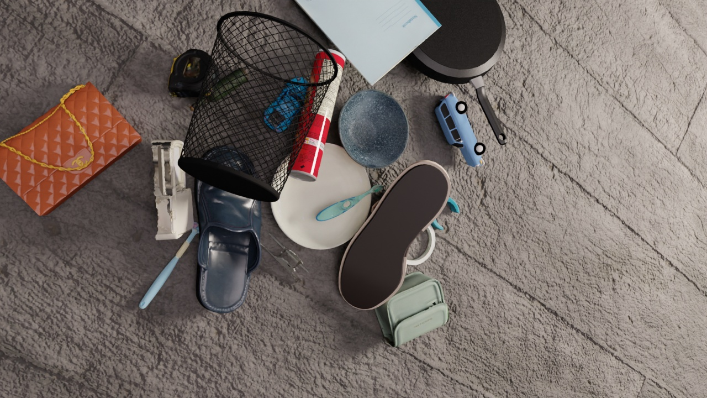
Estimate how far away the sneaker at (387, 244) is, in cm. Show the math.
Opposite edges: (433, 161), (352, 306)
Real size parallel to the image plane ≈ 29.6 cm
Size in the image = √((433 − 352)² + (306 − 161)²) = 166 px
Focal length ≈ 510 px
Depth = focal length × real size / size in the image = 510 × 29.6 / 166 = 90.9 cm
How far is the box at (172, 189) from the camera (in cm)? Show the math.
Opposite edges: (171, 140), (175, 239)
Real size parallel to the image plane ≈ 13.8 cm
Size in the image = √((175 − 171)² + (239 − 140)²) = 99 px
Depth = focal length × real size / size in the image = 510 × 13.8 / 99 = 71.1 cm
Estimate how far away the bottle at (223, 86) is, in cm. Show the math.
Opposite edges: (205, 98), (244, 69)
Real size parallel to the image plane ≈ 7.9 cm
Size in the image = √((244 − 205)² + (98 − 69)²) = 49 px
Depth = focal length × real size / size in the image = 510 × 7.9 / 49 = 82.2 cm
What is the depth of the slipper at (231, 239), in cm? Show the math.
Opposite edges: (227, 146), (230, 311)
Real size parallel to the image plane ≈ 25.7 cm
Size in the image = √((230 − 227)² + (311 − 146)²) = 165 px
Depth = focal length × real size / size in the image = 510 × 25.7 / 165 = 79.4 cm
